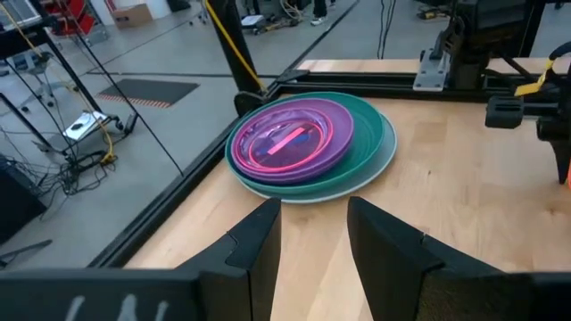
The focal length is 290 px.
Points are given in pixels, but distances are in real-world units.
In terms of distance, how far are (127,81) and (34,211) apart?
2440 millimetres

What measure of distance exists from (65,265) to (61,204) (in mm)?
676

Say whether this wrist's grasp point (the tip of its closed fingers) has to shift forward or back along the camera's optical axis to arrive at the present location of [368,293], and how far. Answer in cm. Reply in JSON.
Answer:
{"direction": "back", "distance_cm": 2.2}

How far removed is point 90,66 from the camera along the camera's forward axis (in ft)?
15.458

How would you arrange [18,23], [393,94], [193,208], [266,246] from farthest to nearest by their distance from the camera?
[18,23] → [393,94] → [193,208] → [266,246]

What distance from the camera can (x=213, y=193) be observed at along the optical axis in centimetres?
45.6

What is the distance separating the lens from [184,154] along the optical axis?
89.68 inches

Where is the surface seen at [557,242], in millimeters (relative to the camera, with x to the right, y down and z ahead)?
(272, 79, 289)

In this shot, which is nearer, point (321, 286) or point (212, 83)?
point (321, 286)

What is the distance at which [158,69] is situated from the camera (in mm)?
4070

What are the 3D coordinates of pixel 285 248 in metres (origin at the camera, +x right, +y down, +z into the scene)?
(-0.002, 0.103, 0.352)

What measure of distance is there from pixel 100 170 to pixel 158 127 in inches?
25.09

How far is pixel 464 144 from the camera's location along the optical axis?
0.419 meters

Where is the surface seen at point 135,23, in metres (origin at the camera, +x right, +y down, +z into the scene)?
(-3.182, -2.918, 5.964)

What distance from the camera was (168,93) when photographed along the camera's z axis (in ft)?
10.925

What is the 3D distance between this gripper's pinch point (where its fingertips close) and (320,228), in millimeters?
263

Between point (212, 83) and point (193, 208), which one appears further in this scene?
point (212, 83)

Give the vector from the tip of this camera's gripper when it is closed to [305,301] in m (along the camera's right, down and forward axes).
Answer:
(0.008, 0.124, 0.188)

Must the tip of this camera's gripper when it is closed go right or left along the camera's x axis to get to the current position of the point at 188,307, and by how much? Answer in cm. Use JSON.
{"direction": "left", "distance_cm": 2.2}

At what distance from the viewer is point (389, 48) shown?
3.055 m

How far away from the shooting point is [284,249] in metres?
0.352

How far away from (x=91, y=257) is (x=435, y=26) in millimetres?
3863

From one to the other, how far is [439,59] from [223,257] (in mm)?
652

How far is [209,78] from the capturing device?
3366 millimetres

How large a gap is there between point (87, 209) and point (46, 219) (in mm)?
313

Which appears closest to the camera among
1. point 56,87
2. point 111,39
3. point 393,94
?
point 393,94

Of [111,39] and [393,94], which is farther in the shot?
[111,39]
